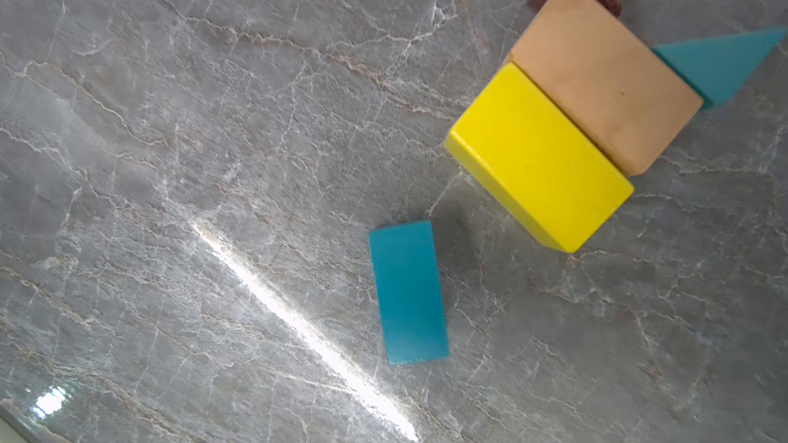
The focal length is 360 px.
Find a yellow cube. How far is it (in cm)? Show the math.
Position in the image: (516, 143)
Opposite edges: (474, 100), (599, 226)
Size in pixels = √((599 − 474)² + (226 − 100)²) = 177 px
Actual size ≈ 5.9 cm
Depth = focal length × actual size / size in pixels = 360 × 5.9 / 177 = 12.0 cm
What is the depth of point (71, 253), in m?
0.17
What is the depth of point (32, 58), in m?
0.17
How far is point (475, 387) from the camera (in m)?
0.17
